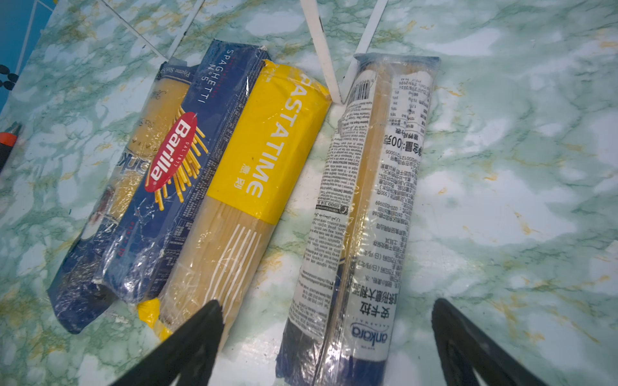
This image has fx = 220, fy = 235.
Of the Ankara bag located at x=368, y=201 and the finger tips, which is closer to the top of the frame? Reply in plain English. The Ankara bag located at x=368, y=201 is nearer the top of the frame than the finger tips.
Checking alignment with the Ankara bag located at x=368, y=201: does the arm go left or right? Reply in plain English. From what I can see, right.
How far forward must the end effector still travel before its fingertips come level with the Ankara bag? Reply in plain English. Roughly 7.9 cm ahead of the tips.
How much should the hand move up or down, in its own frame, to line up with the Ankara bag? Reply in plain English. A correction of 0.5 cm up.
